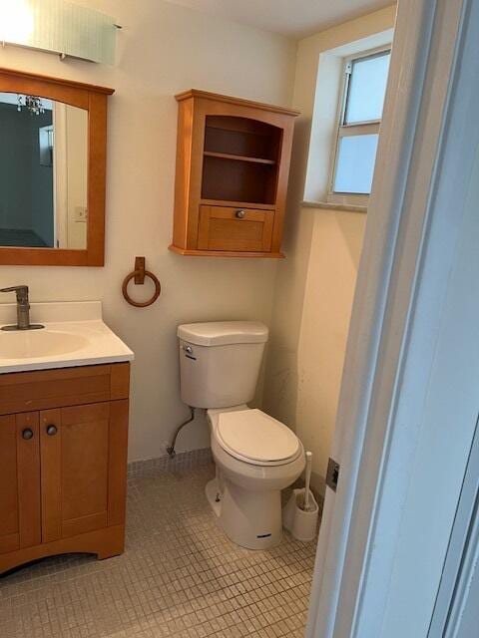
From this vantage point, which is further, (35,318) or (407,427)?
(35,318)

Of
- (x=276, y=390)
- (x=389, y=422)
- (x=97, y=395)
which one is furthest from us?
(x=276, y=390)

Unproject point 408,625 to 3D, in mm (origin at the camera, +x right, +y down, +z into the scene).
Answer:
(314, 570, 897)

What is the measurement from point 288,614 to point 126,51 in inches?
89.5

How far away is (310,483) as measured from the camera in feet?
7.84

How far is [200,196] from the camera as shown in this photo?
2090mm

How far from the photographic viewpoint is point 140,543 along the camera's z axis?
2.02 metres

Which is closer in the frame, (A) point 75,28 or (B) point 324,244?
(A) point 75,28

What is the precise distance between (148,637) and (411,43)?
5.91ft

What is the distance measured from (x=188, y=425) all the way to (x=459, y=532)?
1838 millimetres

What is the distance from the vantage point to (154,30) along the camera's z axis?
200 cm

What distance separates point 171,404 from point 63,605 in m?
1.01

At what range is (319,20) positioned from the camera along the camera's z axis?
204 centimetres

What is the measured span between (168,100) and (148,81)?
109 millimetres

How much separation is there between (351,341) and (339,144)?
1794mm

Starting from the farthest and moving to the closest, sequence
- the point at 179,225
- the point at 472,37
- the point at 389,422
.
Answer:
the point at 179,225 > the point at 389,422 > the point at 472,37

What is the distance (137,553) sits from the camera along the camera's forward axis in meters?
1.96

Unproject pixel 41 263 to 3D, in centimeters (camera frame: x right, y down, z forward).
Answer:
(-81, -23, 198)

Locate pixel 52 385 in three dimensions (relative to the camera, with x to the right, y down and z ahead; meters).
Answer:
(-0.64, 0.23, 1.65)

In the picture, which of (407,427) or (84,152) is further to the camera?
(84,152)

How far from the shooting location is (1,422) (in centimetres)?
158

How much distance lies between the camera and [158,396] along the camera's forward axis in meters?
2.44

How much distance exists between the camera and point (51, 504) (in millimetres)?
1745
